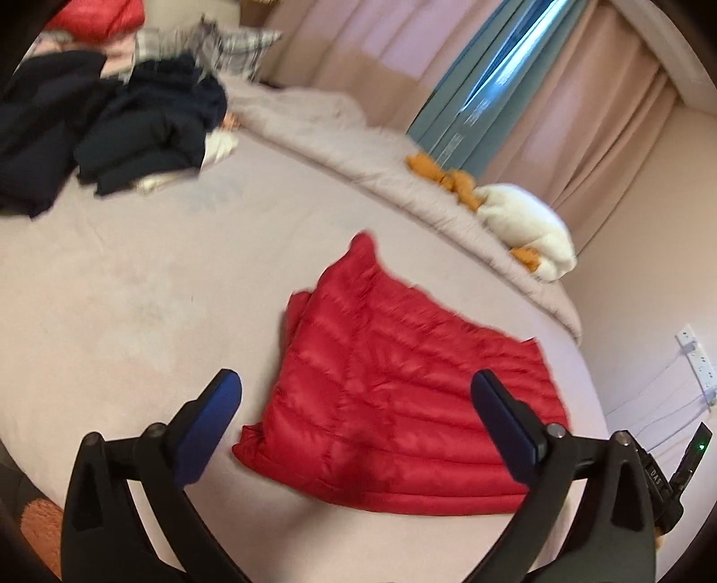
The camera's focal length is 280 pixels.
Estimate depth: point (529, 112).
~94.0 cm

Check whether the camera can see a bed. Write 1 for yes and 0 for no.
1

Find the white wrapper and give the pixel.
There isn't a white wrapper in this view.

